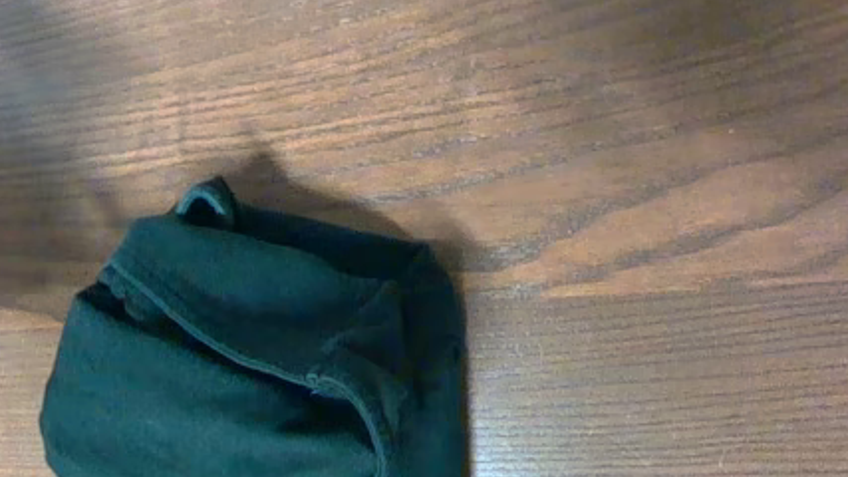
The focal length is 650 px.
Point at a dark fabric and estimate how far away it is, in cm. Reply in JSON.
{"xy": [255, 410], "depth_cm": 23.7}
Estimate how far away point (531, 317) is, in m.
0.272
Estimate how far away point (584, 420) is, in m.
0.266
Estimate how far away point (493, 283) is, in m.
0.277
